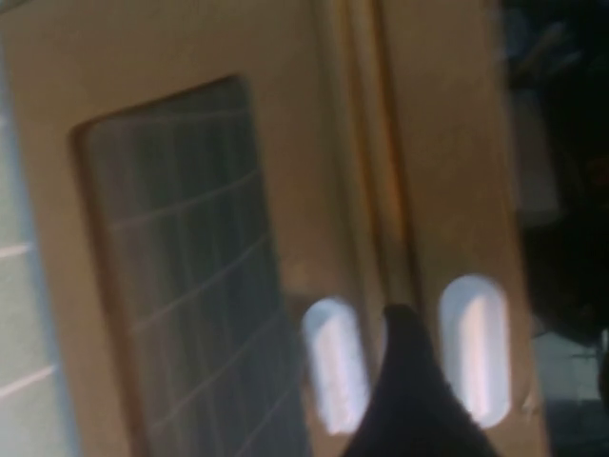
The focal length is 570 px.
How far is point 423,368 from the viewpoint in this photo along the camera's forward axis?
8.4 cm

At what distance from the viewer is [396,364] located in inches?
3.37

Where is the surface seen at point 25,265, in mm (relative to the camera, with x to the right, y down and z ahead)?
(-109, 12, 233)

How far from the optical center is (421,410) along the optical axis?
0.071 m

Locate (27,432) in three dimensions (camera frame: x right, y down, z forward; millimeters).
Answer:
(-104, 77, 225)

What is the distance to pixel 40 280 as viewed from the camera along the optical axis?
0.238 meters

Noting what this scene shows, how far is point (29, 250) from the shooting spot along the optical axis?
0.236m

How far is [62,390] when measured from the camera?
0.784 feet

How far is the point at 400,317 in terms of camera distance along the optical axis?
0.353 ft

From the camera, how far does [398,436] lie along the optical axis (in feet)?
0.207

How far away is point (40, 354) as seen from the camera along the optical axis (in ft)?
0.768

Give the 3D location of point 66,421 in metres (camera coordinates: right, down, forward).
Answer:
(-0.094, 0.076, 0.237)

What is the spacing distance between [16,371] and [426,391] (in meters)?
0.198
